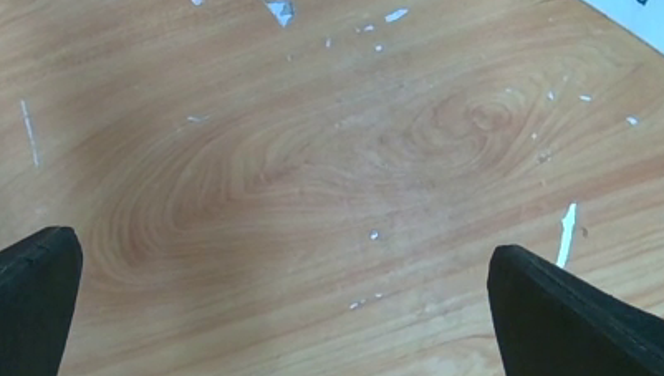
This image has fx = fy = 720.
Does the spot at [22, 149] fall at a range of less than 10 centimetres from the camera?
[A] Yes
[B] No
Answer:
B
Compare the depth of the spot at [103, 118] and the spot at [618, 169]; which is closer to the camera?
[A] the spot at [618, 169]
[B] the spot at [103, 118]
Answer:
B
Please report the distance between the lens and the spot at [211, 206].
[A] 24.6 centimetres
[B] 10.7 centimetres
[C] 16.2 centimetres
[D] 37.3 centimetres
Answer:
A
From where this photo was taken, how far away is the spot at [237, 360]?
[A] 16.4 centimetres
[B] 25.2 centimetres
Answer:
B
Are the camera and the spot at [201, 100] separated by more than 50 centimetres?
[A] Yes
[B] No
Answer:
B
